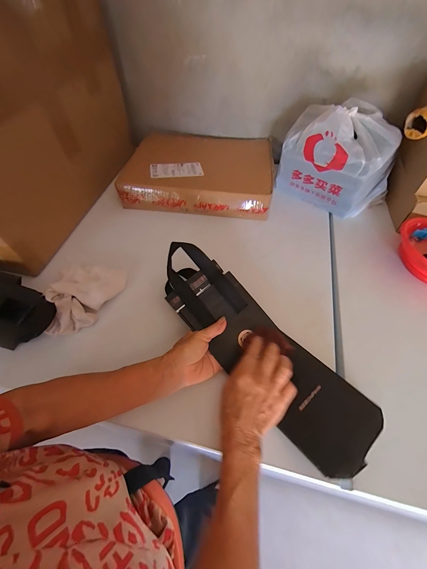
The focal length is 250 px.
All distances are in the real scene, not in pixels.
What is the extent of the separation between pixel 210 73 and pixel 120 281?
24.70 inches

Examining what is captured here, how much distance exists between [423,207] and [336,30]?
440 mm

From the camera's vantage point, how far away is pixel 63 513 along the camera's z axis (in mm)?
227

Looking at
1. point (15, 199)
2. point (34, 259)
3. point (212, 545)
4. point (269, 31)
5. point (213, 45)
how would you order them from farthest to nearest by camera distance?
point (213, 45), point (269, 31), point (34, 259), point (15, 199), point (212, 545)

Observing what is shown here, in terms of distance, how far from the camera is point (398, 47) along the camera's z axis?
548 millimetres

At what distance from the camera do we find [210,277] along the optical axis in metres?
0.418

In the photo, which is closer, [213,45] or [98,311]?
[98,311]

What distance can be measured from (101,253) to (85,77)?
408mm

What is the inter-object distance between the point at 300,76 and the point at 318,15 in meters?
0.108

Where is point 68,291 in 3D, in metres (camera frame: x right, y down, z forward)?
(-0.259, 0.013, 0.442)

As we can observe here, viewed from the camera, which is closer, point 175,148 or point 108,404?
point 108,404

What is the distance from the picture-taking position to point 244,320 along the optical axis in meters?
0.407

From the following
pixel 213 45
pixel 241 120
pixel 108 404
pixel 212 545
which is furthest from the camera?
pixel 241 120

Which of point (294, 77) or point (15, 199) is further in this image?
point (294, 77)

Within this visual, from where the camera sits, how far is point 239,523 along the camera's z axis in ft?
0.818

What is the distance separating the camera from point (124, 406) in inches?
12.63

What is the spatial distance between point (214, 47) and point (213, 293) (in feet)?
2.150

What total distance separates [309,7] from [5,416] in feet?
2.935

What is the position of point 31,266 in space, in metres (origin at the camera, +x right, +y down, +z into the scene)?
(-0.366, -0.037, 0.495)

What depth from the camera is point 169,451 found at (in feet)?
3.504

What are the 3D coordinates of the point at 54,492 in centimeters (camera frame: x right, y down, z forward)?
(-14.6, 19.1, 22.7)

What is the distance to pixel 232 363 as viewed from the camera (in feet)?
1.268

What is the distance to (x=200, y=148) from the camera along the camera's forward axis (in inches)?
27.24
